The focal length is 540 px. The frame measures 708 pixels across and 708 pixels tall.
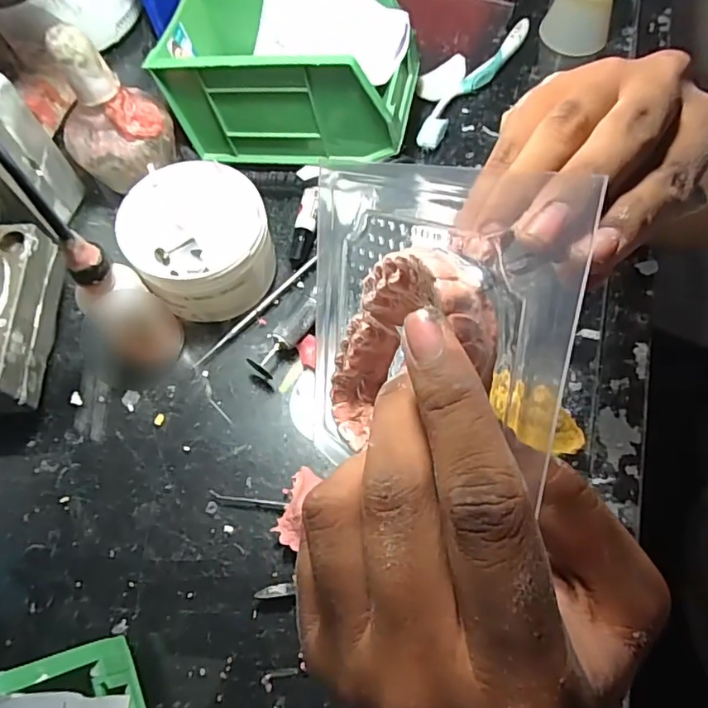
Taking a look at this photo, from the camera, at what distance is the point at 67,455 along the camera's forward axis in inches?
13.79

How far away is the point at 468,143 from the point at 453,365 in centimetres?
37.1

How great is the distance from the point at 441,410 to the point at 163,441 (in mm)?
269

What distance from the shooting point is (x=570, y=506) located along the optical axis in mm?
149

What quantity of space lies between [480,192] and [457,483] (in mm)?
138

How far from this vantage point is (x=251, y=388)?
1.201 ft

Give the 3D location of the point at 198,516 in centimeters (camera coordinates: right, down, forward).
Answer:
(-9.4, 10.0, 33.1)

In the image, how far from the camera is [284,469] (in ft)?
1.119

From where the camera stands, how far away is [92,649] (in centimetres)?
26.6

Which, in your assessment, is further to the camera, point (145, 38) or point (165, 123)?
point (145, 38)

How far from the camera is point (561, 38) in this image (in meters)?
0.481

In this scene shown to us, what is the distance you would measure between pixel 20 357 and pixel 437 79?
1.266 ft

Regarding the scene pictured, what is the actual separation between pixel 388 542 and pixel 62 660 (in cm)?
21.2

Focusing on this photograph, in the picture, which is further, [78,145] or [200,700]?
[78,145]

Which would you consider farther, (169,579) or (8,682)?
(169,579)

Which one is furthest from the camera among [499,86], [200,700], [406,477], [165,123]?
[499,86]

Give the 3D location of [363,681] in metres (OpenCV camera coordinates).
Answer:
(0.003, 0.079, 0.128)

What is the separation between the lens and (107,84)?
367mm

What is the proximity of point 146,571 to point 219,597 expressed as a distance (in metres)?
0.047

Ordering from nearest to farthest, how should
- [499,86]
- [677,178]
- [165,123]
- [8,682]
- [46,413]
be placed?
[677,178] → [8,682] → [46,413] → [165,123] → [499,86]

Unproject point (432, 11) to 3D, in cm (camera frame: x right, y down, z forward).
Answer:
(8.1, -34.2, 54.6)

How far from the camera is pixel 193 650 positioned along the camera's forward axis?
0.980 ft

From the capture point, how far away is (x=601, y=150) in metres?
0.169
